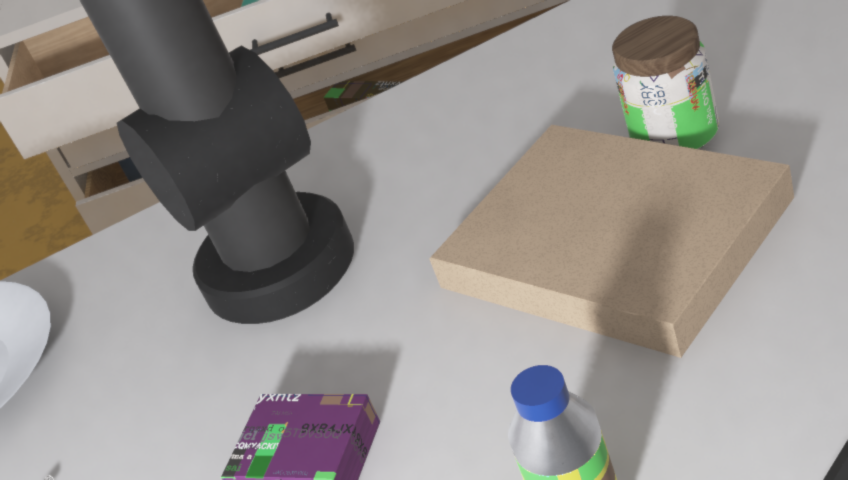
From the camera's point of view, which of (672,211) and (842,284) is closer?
(842,284)

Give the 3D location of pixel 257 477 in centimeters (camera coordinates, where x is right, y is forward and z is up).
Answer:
(-10.8, 79.4, -15.4)

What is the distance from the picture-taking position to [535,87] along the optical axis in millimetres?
1109

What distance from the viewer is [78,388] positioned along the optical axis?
973mm

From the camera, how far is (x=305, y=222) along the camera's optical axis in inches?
38.42

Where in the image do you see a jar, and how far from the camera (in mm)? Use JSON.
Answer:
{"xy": [665, 82], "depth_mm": 917}

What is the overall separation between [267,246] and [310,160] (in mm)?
198

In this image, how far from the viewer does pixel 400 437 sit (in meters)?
0.824

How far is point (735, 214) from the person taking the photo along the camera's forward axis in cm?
84.5

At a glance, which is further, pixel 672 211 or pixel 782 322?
pixel 672 211

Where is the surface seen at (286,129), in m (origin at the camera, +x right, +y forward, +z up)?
(-0.102, 0.904, 0.082)

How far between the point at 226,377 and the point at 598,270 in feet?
0.969

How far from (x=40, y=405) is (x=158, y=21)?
1.099ft

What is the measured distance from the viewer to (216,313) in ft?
3.222

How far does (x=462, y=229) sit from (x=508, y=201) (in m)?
0.043

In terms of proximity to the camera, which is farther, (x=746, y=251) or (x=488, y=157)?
(x=488, y=157)

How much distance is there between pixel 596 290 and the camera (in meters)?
0.829

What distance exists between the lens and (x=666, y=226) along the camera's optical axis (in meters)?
0.858
